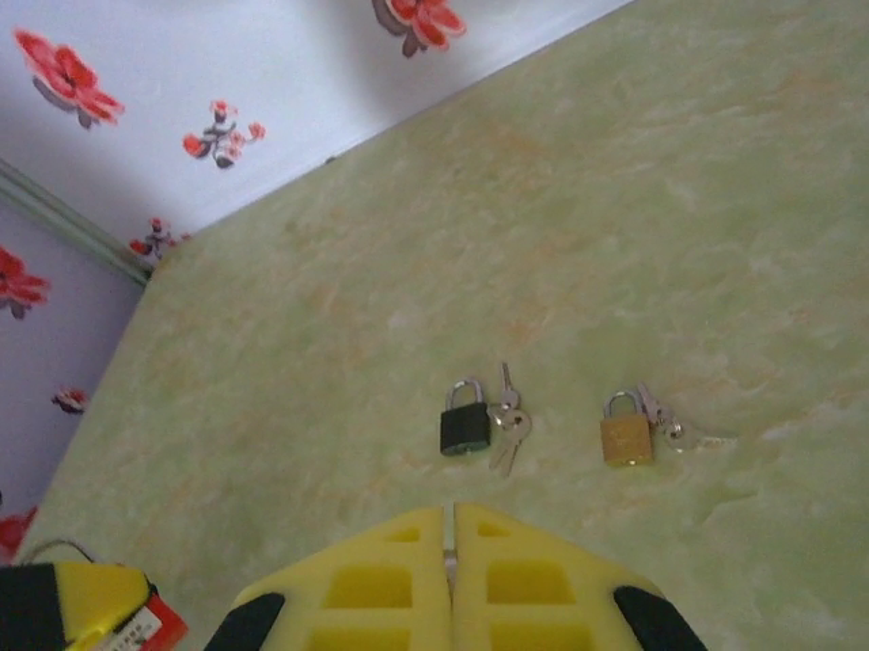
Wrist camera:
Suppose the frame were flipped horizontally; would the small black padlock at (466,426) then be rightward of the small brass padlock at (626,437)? yes
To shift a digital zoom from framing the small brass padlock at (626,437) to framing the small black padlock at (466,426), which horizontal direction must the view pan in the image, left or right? left
